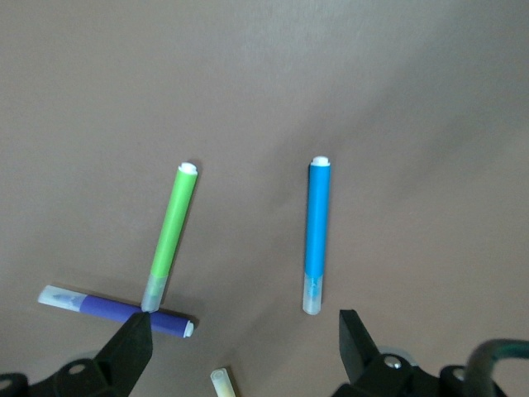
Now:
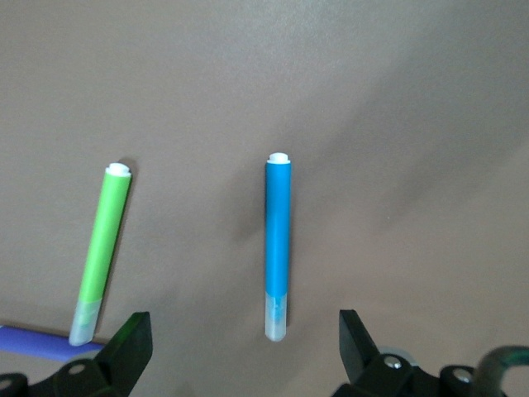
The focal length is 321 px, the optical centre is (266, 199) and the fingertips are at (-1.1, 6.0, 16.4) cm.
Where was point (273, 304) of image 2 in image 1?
[311, 283]
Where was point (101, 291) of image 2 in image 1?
[168, 269]
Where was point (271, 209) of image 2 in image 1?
[312, 205]
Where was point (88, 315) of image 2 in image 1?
[157, 288]
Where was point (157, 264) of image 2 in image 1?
[215, 247]
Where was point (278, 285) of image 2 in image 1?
[316, 268]
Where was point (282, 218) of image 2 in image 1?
[321, 212]
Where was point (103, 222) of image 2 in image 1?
[173, 212]
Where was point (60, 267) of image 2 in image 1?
[135, 248]
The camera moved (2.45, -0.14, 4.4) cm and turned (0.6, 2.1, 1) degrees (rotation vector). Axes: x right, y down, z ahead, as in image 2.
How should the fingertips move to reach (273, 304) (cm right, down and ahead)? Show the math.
Match in image 1: (311, 283)
Lens distortion: small
Without the rotation = (311, 283) rotated by (-0.6, -2.1, -1) degrees = (301, 286)
Disparity in x = 301 - 273 = 28 px
Pixels from centre = 301 - 266 = 35 px
Depth = (focal length * move right - pixels from centre * move ahead) / disparity = (321 * 2.45 - 35 * 4.4) / 28 = (786.45 - 154) / 28 = 632.45 / 28 = 22.6 cm
Right of the camera = (x - centre x) * depth / focal length = (273 - 266) * 22.6 / 321 = 0.5 cm
Down from the camera = (y - centre y) * depth / focal length = (304 - 199) * 22.6 / 321 = 7.4 cm
Offset = (right, down, depth) - fingertips = (0.5, 7.4, 22.6) - (-1.1, 6.0, 16.4) = (1.6, 1.4, 6.2) cm
Would closing now pinch that exact spot? no
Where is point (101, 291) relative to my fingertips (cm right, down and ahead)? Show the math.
Match in image 1: (168, 269)
Lens distortion: small
Without the rotation = (168, 269) rotated by (-0.6, -2.1, -1) degrees = (156, 275)
Disparity in x = 156 - 101 = 55 px
Pixels from centre = 156 - 266 = -110 px
Depth = (focal length * move right - pixels from centre * move ahead) / disparity = (321 * 2.45 - (-110) * 4.4) / 55 = (786.45 - (-484)) / 55 = 1270.45 / 55 = 23.1 cm
Right of the camera = (x - centre x) * depth / focal length = (101 - 266) * 23.1 / 321 = -11.9 cm
Down from the camera = (y - centre y) * depth / focal length = (291 - 199) * 23.1 / 321 = 6.6 cm
Offset = (right, down, depth) - fingertips = (-11.9, 6.6, 23.1) - (-1.1, 6.0, 16.4) = (-10.8, 0.6, 6.7) cm
Would closing now pinch that exact spot? no
